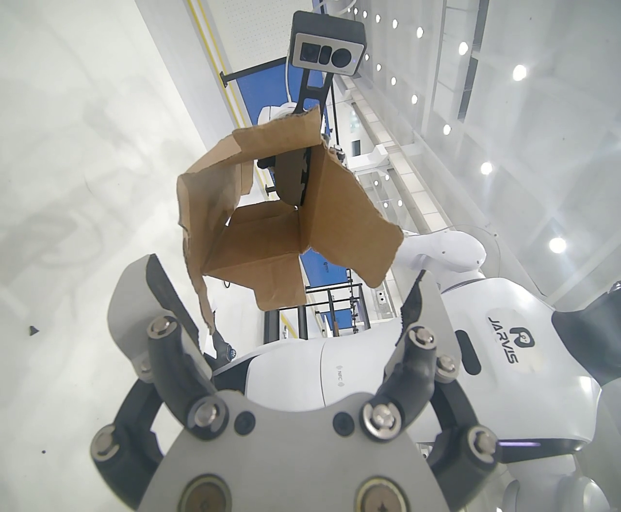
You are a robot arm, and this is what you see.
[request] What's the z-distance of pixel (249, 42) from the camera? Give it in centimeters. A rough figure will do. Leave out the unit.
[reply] 218
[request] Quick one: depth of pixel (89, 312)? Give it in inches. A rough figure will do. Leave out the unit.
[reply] 9
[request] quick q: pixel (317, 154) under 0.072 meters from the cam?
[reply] No.
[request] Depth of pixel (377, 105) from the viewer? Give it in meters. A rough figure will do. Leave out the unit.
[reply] 6.11
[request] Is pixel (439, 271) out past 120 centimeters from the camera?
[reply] No.
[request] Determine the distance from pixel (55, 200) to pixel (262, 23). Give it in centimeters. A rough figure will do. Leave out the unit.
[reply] 285
